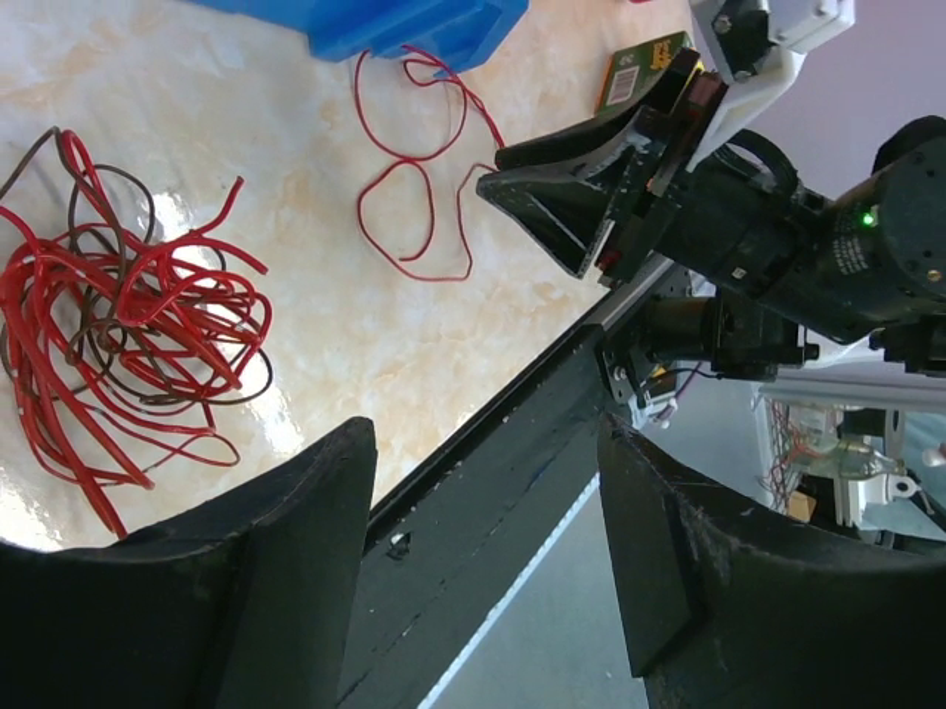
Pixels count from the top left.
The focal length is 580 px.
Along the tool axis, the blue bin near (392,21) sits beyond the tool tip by 18.7 cm.
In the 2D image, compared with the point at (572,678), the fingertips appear higher.
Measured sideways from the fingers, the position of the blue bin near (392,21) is 4.1 cm left.
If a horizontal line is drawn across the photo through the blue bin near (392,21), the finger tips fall below it.
